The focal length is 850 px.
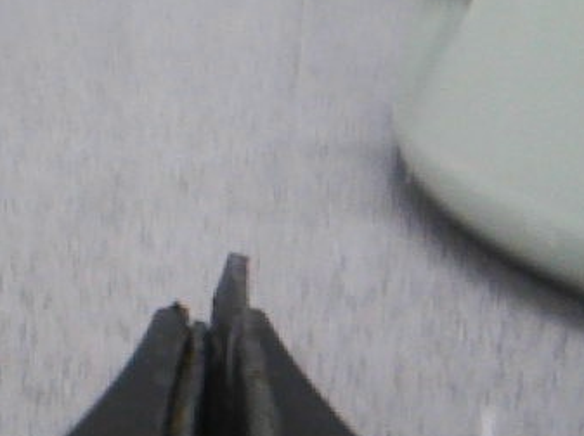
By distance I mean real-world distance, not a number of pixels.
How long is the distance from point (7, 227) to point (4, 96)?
0.514ft

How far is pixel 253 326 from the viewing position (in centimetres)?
11.5

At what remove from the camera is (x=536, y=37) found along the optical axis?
10.92 inches

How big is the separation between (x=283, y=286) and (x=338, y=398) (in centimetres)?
6.2

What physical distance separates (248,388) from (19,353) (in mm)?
179

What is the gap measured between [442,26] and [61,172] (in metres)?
0.179

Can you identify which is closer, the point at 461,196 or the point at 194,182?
the point at 461,196

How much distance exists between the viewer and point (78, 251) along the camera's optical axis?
1.034ft

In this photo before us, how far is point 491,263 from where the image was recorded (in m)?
0.334

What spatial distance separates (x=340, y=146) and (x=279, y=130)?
0.035 meters

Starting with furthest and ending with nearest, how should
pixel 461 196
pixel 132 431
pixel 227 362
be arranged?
pixel 461 196 > pixel 227 362 > pixel 132 431

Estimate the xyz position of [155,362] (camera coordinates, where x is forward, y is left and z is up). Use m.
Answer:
(0.106, 0.017, -0.018)

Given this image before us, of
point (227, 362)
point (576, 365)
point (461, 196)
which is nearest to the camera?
point (227, 362)

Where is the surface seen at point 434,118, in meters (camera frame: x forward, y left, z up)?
(0.323, -0.053, 0.037)

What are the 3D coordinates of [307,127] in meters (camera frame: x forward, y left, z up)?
(0.453, -0.008, 0.048)

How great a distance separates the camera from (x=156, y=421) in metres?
0.088

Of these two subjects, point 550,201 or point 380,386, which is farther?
point 550,201

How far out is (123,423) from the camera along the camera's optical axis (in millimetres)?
87

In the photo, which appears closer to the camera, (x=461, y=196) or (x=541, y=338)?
(x=541, y=338)

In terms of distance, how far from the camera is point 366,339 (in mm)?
282

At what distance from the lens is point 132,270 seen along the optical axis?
306mm

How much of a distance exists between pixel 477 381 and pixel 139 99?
0.900 feet

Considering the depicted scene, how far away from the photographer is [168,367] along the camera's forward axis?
0.104m
